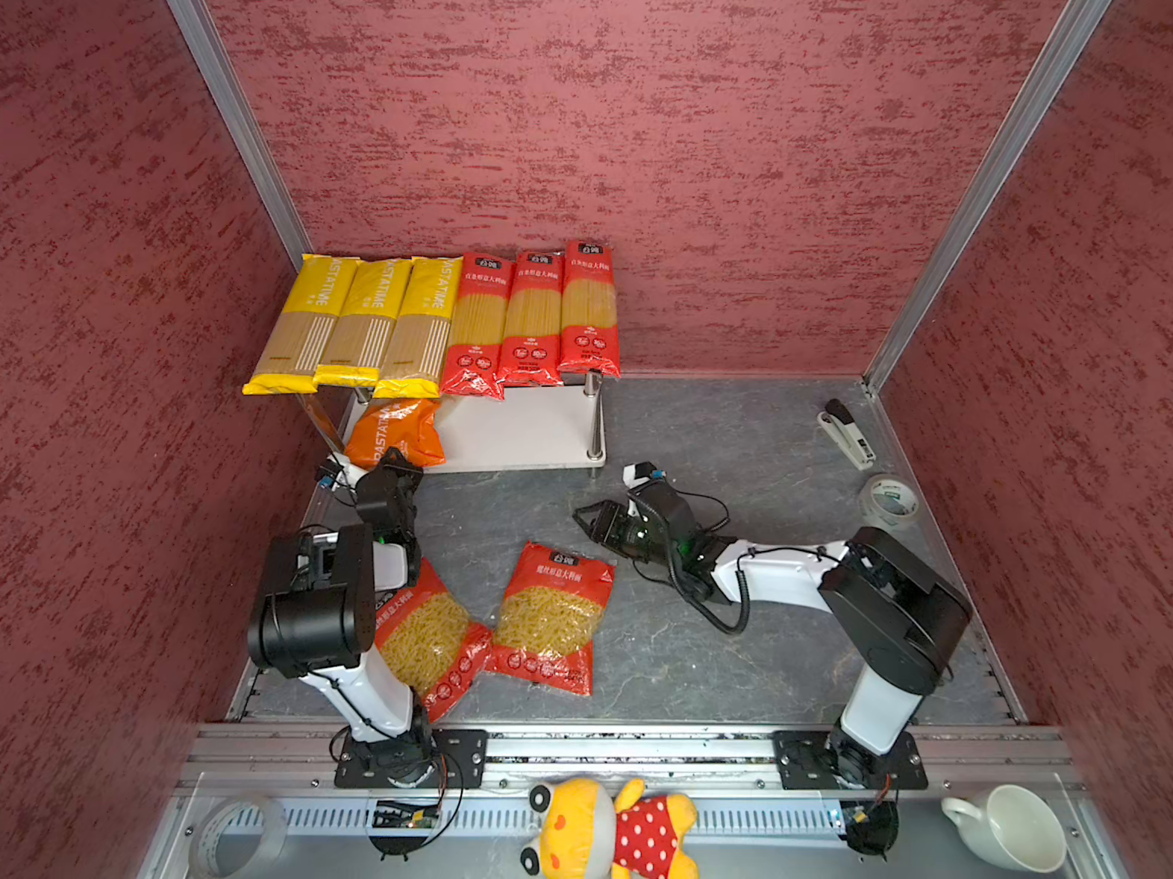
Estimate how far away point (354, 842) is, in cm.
70.7
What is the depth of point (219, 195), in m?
0.812
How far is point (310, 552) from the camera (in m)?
0.551
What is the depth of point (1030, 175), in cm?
83.4
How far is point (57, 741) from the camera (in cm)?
56.8
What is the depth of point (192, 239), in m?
0.754
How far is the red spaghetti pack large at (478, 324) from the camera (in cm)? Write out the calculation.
Edges: (449, 322), (508, 326)
Physical size ≈ 8.6 cm
Size in pixels = sqrt((508 - 449)^2 + (326 - 322)^2) = 59 px
Focal length ≈ 540 px
Distance = focal length * physical size / size in pixels = 540 * 8.6 / 59 = 78.7 cm
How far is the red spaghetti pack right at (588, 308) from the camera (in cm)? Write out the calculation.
Edges: (561, 308), (616, 308)
Physical size ≈ 8.4 cm
Size in pixels = 616 - 561 = 55 px
Distance = focal length * physical size / size in pixels = 540 * 8.4 / 55 = 82.5 cm
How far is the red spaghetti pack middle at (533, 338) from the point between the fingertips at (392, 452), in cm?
36.8
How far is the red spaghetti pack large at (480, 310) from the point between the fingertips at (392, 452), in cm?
31.9
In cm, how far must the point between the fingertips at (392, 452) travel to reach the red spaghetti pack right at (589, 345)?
42.5
